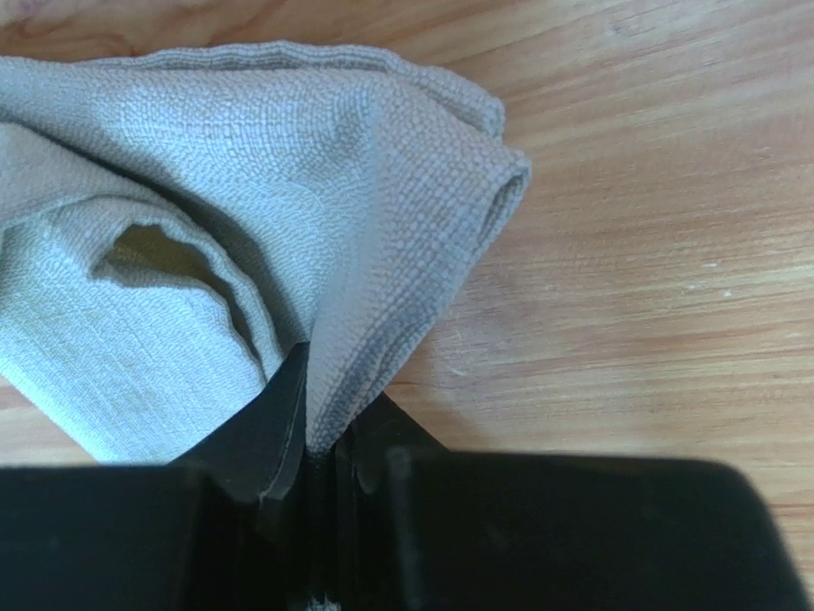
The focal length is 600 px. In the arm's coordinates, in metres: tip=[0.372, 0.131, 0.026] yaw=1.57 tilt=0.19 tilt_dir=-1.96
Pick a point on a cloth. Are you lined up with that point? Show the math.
Cloth: at (118, 223)
Where the gripper would land: (327, 324)
Offset right in the picture ≈ -0.043 m
Offset up in the picture ≈ 0.038 m
Picture right, in the arm's axes = (cos(yaw), sin(yaw)) = (cos(1.57), sin(1.57)) = (0.001, 1.000)
Picture up, in the arm's axes = (-sin(yaw), cos(yaw)) = (-1.000, 0.001)
Move = offset right · picture right + offset up · picture up = -0.043 · (0.001, 1.000) + 0.038 · (-1.000, 0.001) = (-0.038, -0.043) m
Target = tip + move = (0.372, 0.131) + (-0.038, -0.043) = (0.334, 0.088) m
Length of the move = √((-0.038)² + (-0.043)²) = 0.057 m
Lined up (within 0.02 m)? 0.057 ≥ 0.02, so no
